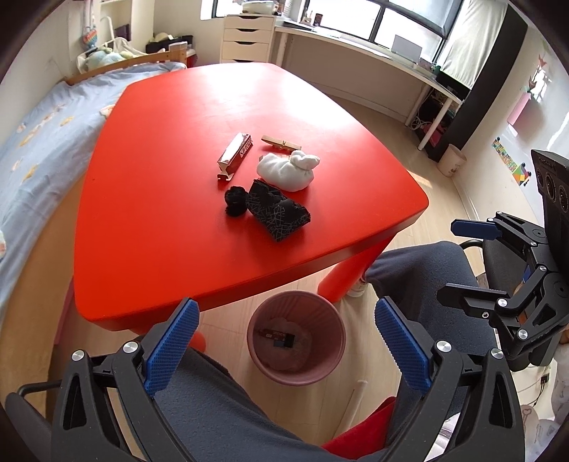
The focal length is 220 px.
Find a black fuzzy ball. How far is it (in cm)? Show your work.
Position in the image: (236, 201)
Edge pixels: (234, 217), (237, 186)
Span in pixels = √((237 - 234)² + (217 - 186)²) = 31 px
Real span ≈ 3.2 cm
Depth = focal length · real span / span in pixels = 220 · 3.2 / 31 = 22.7 cm
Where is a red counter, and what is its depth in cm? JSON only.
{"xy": [149, 227], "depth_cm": 19.7}
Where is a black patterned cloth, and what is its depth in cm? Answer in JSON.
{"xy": [279, 213], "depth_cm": 19.8}
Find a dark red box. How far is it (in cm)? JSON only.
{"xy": [236, 154], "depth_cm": 25.6}
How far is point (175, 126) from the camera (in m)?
0.299
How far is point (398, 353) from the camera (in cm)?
8.0
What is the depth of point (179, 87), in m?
0.395
